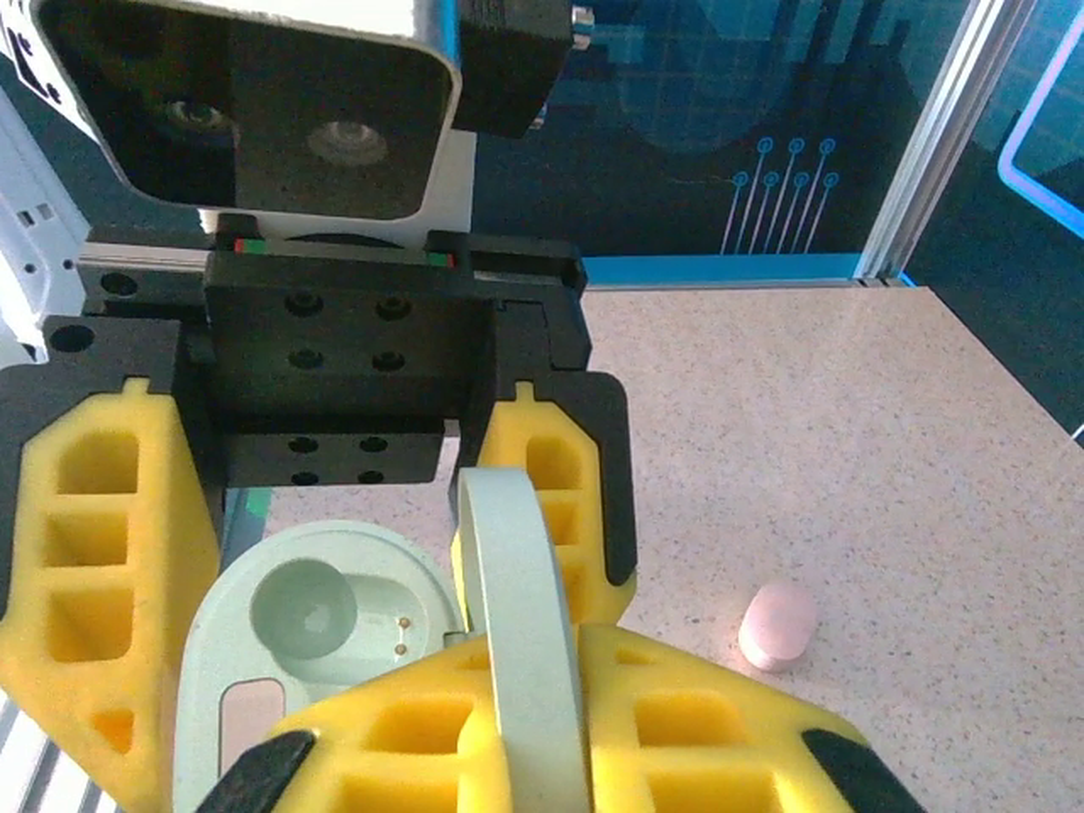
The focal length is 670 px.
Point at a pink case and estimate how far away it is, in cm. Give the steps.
Position in the image: (776, 624)
Edges: (756, 668), (798, 585)
Span in the image = sqrt((798 - 756)**2 + (668 - 585)**2) = 93 px
Actual span ~ 6.2 cm
Depth = focal length * actual span / span in the image = 670 * 6.2 / 93 = 44.7 cm
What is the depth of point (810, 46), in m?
0.666
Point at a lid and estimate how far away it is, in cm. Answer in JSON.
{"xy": [508, 593], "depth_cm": 7.0}
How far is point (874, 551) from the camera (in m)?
0.498
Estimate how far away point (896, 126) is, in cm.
73.8
